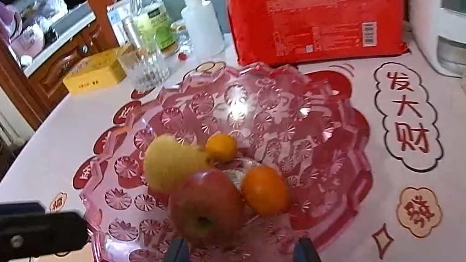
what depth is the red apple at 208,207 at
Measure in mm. About 224 mm
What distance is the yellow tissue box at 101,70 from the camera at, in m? About 0.54 m
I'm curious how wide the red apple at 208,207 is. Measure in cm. About 6 cm
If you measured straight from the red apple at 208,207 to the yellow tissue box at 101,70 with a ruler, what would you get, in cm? About 49 cm
